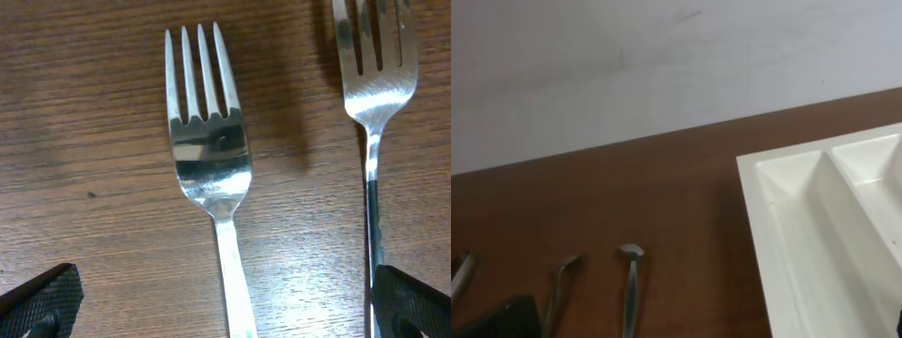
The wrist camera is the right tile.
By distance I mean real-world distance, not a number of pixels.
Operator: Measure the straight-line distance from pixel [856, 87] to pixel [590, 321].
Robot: 50.6 centimeters
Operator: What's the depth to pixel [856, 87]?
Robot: 57.7 centimeters
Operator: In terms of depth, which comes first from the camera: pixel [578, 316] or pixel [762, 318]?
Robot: Pixel [762, 318]
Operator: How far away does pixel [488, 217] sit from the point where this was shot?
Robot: 54.4 centimeters
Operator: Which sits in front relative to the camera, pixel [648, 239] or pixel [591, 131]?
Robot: Pixel [648, 239]
